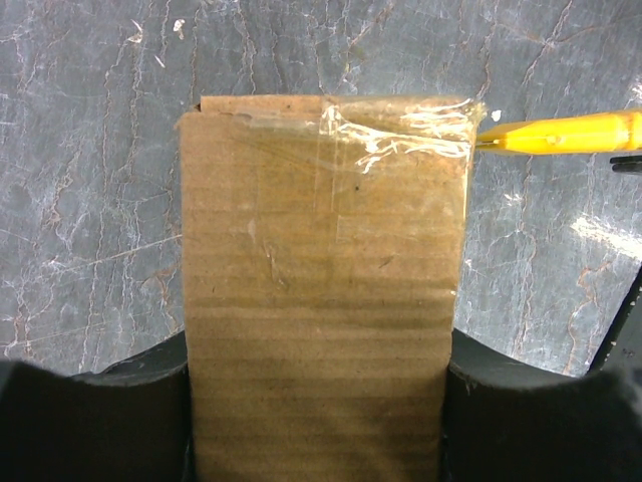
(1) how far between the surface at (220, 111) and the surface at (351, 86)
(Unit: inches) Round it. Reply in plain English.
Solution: About 7 in.
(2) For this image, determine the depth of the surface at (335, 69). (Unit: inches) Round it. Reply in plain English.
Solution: The camera is 9 in from the surface at (335, 69).
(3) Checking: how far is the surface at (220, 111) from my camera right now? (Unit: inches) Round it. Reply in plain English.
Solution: The surface at (220, 111) sits about 3 in away.
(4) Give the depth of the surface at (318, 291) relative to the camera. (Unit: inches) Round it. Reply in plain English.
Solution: Somewhere near 3 in.
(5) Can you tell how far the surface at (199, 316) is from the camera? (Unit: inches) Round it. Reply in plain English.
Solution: Close to 3 in.
